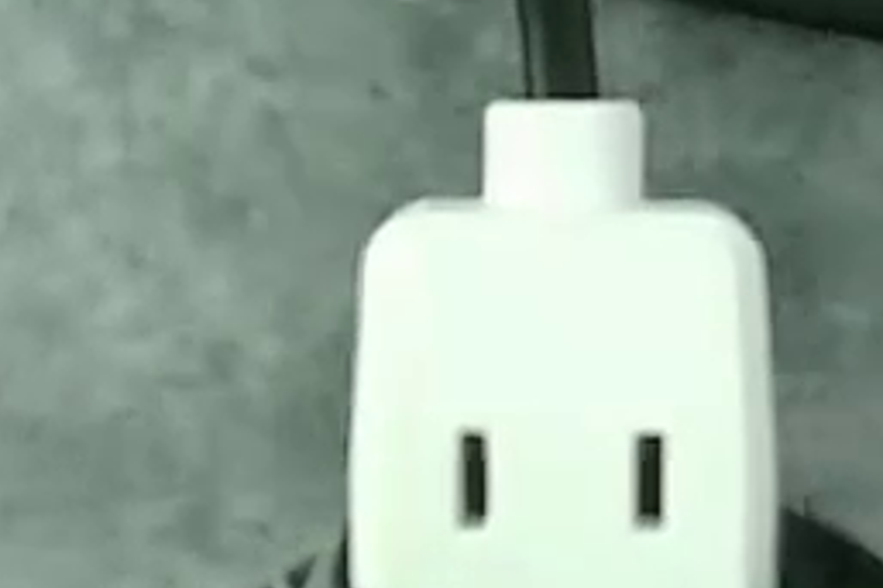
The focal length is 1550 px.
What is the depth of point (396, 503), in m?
0.107
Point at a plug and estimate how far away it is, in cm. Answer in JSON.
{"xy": [565, 373], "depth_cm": 10.7}
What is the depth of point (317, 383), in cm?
13.7
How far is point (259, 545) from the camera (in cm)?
13.8
